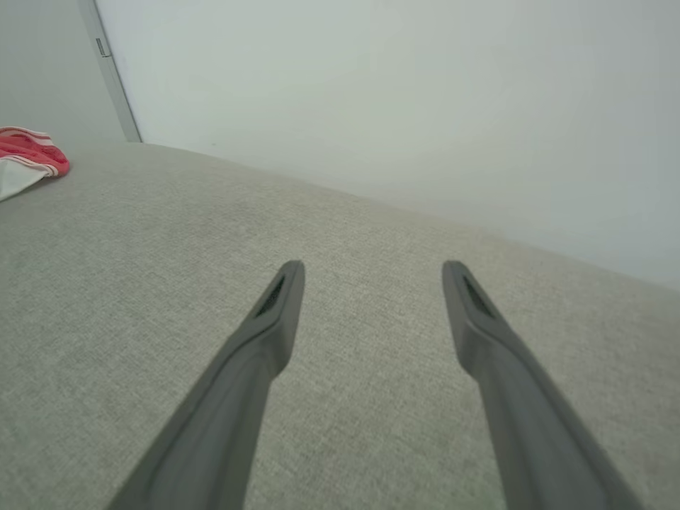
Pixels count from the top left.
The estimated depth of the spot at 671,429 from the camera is 135 mm.
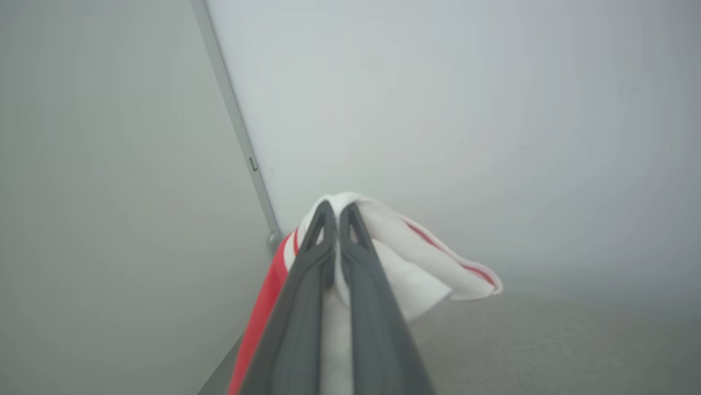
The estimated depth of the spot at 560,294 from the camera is 503 mm.
